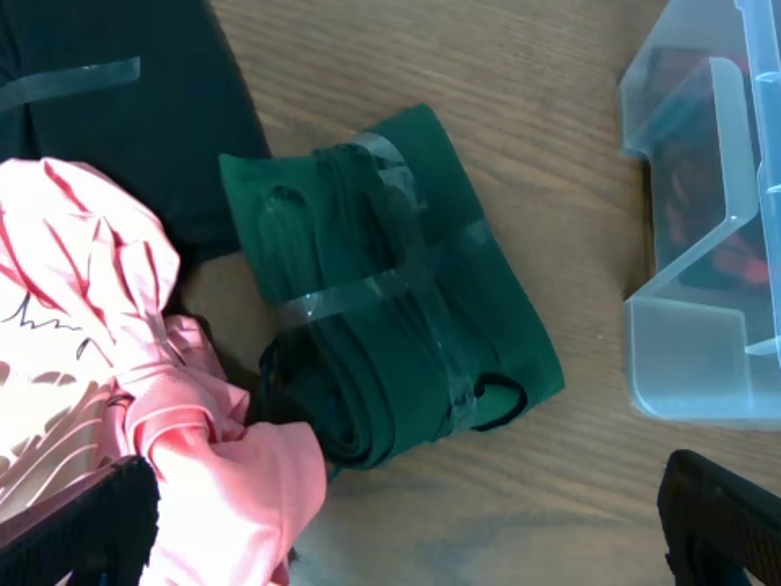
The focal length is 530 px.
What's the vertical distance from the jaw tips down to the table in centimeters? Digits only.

18.1

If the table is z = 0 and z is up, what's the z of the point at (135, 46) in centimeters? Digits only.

3.8

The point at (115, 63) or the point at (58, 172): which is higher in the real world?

point at (58, 172)

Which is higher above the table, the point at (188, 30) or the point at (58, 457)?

point at (58, 457)

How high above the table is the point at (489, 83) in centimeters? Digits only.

0.0

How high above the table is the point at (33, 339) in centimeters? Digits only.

4.3

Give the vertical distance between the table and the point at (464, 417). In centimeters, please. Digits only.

3.4

